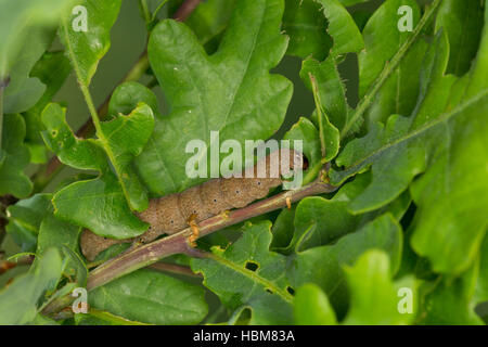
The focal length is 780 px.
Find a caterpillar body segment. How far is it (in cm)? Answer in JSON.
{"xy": [204, 201], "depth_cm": 13.1}
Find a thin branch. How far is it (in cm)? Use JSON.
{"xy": [181, 241], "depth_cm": 12.9}
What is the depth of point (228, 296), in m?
0.125
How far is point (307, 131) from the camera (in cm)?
12.7
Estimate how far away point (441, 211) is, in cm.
10.2
